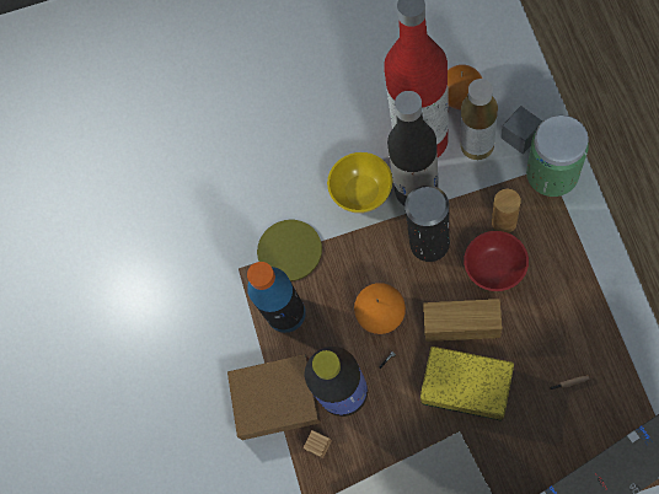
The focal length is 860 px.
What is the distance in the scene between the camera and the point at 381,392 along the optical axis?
1.083 m

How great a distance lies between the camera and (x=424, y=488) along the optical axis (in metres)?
1.011

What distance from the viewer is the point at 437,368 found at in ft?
3.430

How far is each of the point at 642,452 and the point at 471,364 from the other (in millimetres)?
261

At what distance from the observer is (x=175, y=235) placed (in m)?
1.201

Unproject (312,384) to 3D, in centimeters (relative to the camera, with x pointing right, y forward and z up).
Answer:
(-1.9, 97.4, -15.6)

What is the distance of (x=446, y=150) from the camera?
1.191m

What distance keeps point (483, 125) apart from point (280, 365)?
398mm

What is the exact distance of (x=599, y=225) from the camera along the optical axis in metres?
1.123

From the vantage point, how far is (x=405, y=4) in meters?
0.926

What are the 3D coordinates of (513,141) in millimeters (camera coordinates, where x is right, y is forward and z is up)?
(250, 1165, 143)

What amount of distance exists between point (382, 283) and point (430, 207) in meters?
0.129

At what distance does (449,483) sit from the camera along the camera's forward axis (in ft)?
3.312

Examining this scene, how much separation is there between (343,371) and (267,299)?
0.129 metres
